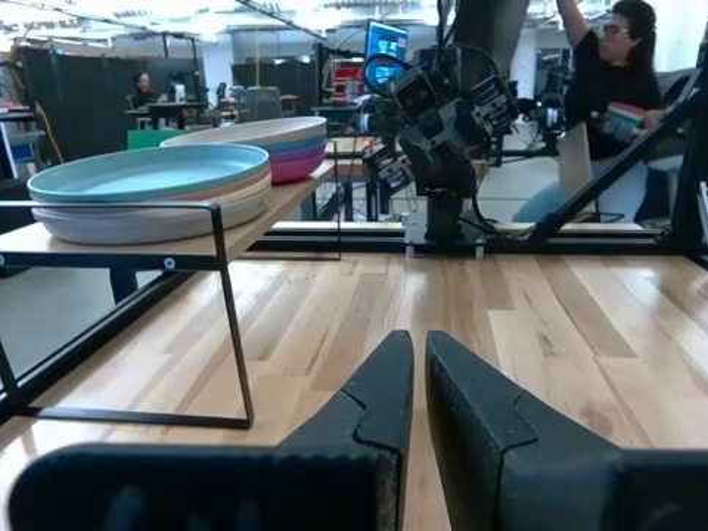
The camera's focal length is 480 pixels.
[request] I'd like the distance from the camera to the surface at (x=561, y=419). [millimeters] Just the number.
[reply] 65
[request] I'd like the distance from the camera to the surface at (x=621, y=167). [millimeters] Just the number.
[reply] 674
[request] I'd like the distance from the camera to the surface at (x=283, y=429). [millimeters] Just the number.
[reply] 376
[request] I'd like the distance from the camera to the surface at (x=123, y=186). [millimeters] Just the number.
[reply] 430
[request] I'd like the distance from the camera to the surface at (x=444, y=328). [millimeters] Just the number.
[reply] 519
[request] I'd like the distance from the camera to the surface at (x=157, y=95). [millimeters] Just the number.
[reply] 3732
